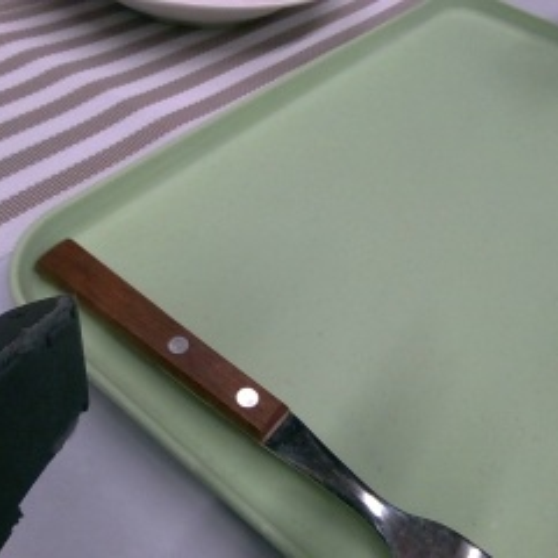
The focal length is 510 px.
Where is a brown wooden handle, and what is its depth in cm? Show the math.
Location: (191, 361)
Edges: (149, 355), (175, 322)
Span in the image = √((175 - 149)² + (355 - 322)²) = 42 px
Actual span ≈ 1.3 cm
Depth = focal length × actual span / span in the image = 510 × 1.3 / 42 = 15.8 cm
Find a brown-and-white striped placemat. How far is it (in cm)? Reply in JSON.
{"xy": [8, 98], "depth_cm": 24.2}
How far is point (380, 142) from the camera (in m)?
0.25
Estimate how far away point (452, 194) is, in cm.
23.6
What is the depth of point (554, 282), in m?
0.21
